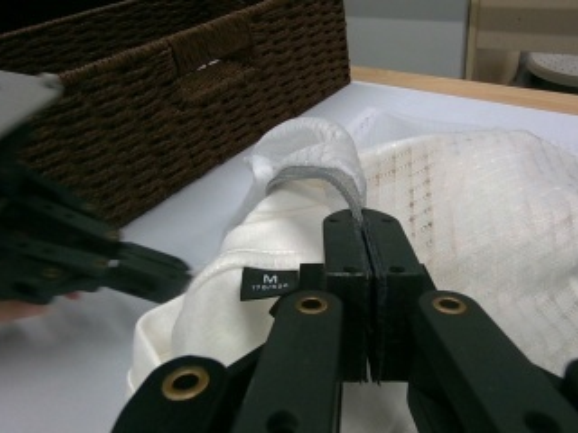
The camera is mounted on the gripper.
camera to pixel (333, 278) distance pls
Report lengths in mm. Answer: 79 millimeters
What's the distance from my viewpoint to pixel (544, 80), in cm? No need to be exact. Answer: 159 centimeters
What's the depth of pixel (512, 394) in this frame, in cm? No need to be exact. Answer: 5 centimeters
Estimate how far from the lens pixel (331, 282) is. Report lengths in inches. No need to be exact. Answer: 3 inches
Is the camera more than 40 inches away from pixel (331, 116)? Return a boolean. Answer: false
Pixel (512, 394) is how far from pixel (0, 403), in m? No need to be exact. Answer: 0.26 meters
